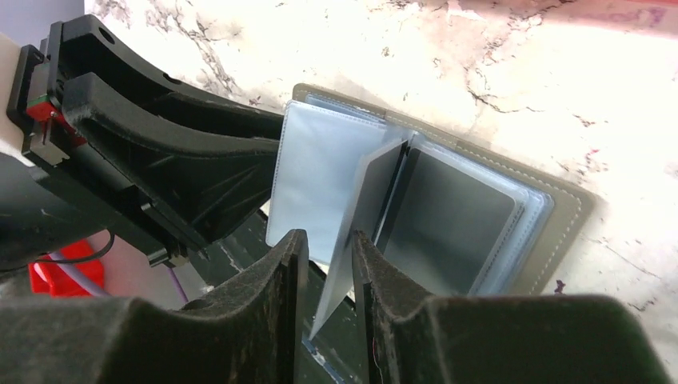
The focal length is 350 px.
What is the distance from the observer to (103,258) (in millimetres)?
612

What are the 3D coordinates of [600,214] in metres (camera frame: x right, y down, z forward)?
(0.101, 0.008, 0.133)

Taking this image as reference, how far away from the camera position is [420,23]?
0.164 meters

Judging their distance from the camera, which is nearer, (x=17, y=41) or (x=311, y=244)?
(x=311, y=244)

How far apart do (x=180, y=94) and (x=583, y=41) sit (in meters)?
0.175

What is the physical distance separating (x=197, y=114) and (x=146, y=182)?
0.052m

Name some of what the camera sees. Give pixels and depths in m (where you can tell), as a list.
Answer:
- raised clear sleeve leaf (368, 208)
- dark card (448, 225): 0.159 m

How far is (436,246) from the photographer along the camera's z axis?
0.544 feet

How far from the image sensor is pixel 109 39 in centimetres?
15.2

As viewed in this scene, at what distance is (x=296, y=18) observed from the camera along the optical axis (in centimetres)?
21.4

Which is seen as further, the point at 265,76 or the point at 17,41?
the point at 17,41

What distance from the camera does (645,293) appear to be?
0.422ft

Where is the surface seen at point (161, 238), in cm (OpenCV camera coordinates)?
(-8.9, 2.2, 17.0)

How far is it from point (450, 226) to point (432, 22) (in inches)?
3.73

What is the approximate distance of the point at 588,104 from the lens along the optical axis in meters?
0.129

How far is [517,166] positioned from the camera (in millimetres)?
149

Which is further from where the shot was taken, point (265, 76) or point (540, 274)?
point (265, 76)

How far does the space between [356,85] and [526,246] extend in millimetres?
119
